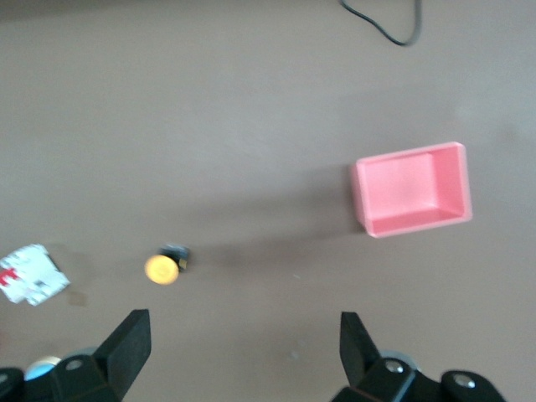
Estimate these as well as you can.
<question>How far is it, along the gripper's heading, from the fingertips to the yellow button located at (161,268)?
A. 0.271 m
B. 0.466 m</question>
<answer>A</answer>
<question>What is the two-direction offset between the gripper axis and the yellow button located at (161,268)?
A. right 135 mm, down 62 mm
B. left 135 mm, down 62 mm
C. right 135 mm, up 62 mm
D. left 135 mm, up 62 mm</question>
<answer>B</answer>
